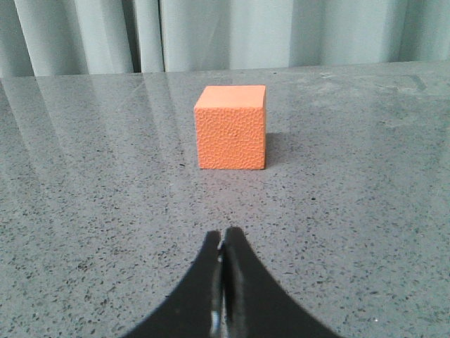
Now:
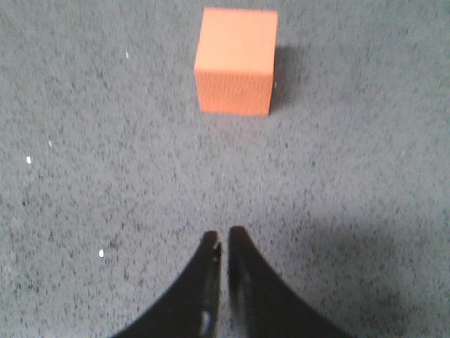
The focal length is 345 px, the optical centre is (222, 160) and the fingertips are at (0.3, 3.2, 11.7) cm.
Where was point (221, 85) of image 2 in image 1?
[217, 126]
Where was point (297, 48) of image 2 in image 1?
[288, 133]
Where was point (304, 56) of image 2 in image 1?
[295, 137]
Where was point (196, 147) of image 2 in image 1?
[191, 190]
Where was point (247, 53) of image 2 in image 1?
[240, 100]
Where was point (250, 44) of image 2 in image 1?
[243, 96]
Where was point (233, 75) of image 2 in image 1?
[228, 112]
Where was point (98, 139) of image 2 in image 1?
[95, 188]
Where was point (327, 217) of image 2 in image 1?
[335, 238]
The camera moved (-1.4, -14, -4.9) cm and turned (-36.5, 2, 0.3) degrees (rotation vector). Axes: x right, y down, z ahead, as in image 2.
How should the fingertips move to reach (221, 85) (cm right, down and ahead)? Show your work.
Same point in image 1: (217, 126)
Lens distortion: small
With the camera's turn undone = (217, 126) rotated by (36.5, -2, -0.3) degrees = (200, -152)
Parallax in y = -152 - 85 = -237 px
Pixels from centre = -152 - 160 = -312 px
Depth = (focal length * move down - pixels from centre * move ahead) / parallax = (345 * (-14) - (-312) * (-4.9)) / (-237) = (-4830 - 1528.8) / (-237) = -6358.8 / (-237) = 26.8 cm
Right of the camera = (x - centre x) * depth / focal length = (221 - 222) * 26.8 / 345 = -0.1 cm
Down from the camera = (y - centre y) * depth / focal length = (85 - 160) * 26.8 / 345 = -5.8 cm
From the fingertips = (right, down, depth) - fingertips = (-0.1, -5.8, 26.8) - (0.3, 3.2, 11.7) = (-0.4, -9.0, 15.1) cm
Is that point where the fingertips would close? no
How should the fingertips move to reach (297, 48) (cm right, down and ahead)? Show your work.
Same point in image 1: (288, 133)
Lens distortion: small
With the camera's turn undone = (288, 133) rotated by (36.5, -2, -0.3) degrees = (293, -139)
Parallax in y = -139 - 48 = -187 px
Pixels from centre = -139 - 160 = -299 px
Depth = (focal length * move down - pixels from centre * move ahead) / parallax = (345 * (-14) - (-299) * (-4.9)) / (-187) = (-4830 - 1465.1) / (-187) = -6295.1 / (-187) = 33.7 cm
Right of the camera = (x - centre x) * depth / focal length = (297 - 222) * 33.7 / 345 = 7.3 cm
Down from the camera = (y - centre y) * depth / focal length = (48 - 160) * 33.7 / 345 = -10.9 cm
From the fingertips = (right, down, depth) - fingertips = (7.3, -10.9, 33.7) - (0.3, 3.2, 11.7) = (7.0, -14.1, 22.0) cm
Is that point where the fingertips would close? no
